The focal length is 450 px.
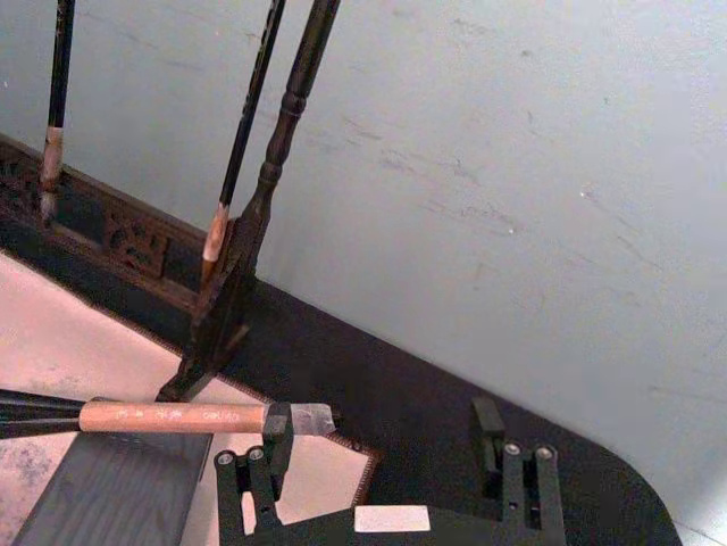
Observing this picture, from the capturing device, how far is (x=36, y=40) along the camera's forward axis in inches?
18.02

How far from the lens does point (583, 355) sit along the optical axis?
1.363ft

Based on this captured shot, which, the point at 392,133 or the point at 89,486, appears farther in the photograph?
the point at 392,133

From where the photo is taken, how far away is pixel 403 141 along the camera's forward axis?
1.287ft

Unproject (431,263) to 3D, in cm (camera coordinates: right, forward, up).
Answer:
(6.7, 42.5, 1.0)

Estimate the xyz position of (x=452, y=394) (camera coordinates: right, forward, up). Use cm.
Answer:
(8.6, 41.8, -11.3)

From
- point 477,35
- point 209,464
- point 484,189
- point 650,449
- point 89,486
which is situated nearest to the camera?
point 89,486

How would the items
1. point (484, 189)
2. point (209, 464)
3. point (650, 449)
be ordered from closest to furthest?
point (209, 464) < point (484, 189) < point (650, 449)

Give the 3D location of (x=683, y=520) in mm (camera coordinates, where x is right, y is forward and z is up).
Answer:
(322, 443, -246)

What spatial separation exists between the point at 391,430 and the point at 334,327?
5.06 inches

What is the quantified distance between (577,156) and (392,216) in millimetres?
163

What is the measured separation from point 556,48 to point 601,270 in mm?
185

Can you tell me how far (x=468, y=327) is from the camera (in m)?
0.44

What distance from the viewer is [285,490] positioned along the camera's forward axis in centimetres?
27.0

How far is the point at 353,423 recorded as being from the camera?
342 millimetres

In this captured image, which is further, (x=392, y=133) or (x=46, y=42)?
(x=46, y=42)

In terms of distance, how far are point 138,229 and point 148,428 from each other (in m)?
0.15

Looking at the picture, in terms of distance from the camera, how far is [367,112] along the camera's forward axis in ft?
1.29

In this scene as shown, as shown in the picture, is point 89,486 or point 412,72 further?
point 412,72

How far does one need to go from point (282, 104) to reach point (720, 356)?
0.41m

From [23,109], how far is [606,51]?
0.58m

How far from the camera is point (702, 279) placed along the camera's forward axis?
36.5cm

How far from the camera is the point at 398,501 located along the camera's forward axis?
11.67 inches
